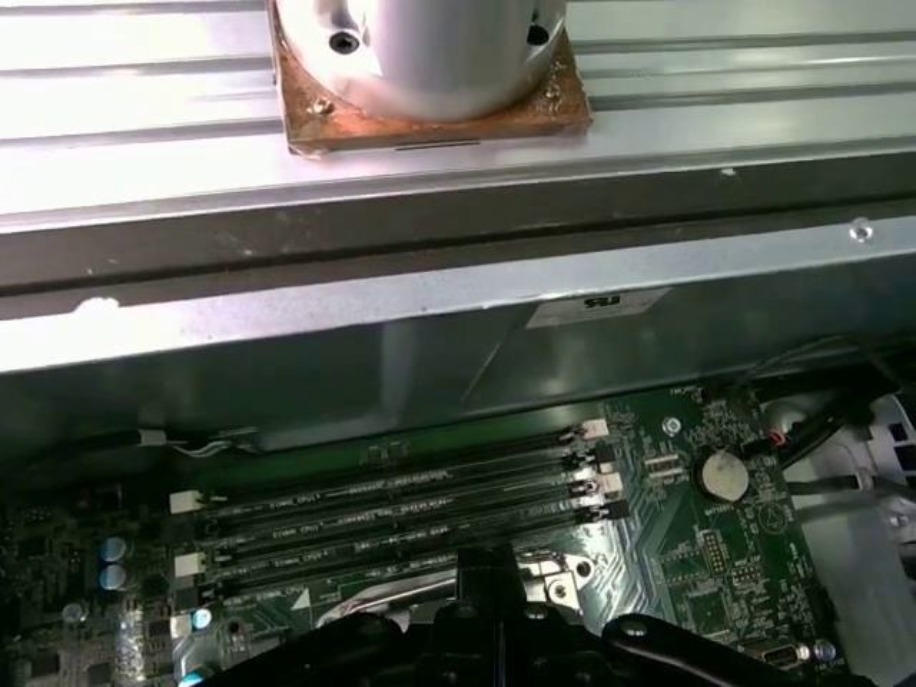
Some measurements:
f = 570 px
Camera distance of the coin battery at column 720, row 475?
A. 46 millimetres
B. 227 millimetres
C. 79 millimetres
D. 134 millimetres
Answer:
B
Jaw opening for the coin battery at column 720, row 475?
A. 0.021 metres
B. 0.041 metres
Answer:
A
